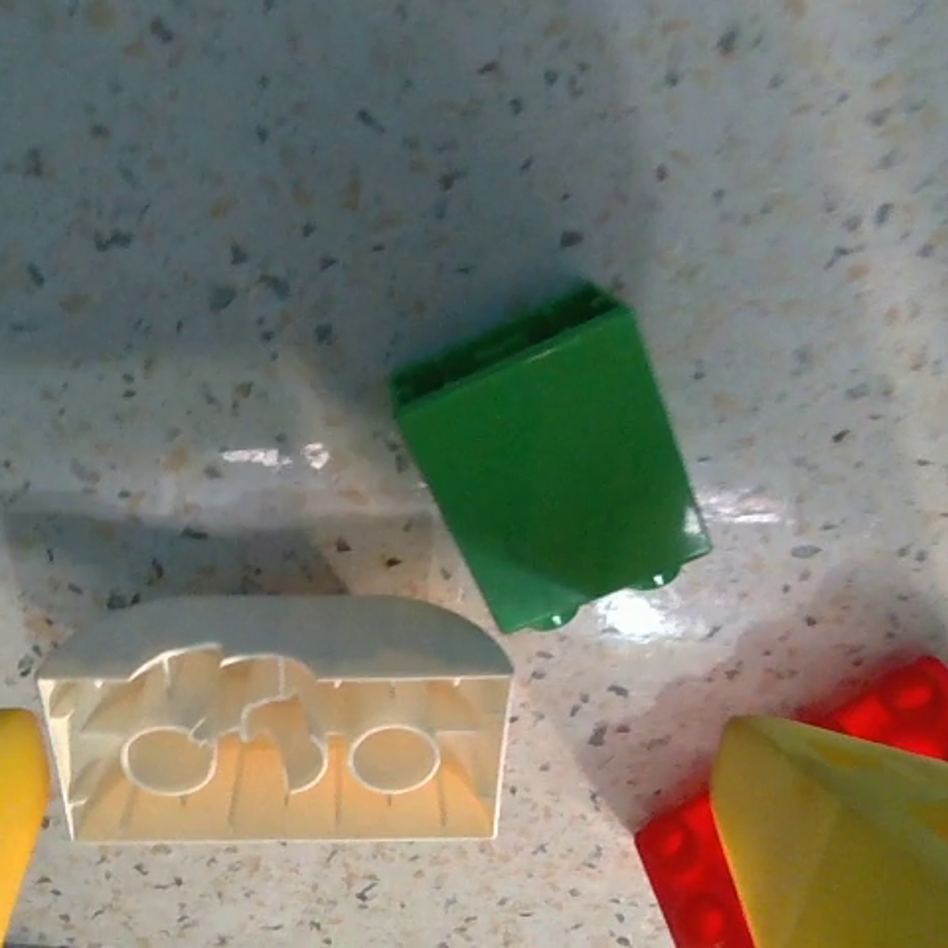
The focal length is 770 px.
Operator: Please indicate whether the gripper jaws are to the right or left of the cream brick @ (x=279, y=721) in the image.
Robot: right
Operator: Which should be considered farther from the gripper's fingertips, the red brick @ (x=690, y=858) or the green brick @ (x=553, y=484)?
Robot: red brick
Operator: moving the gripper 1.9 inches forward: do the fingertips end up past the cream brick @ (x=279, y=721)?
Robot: yes
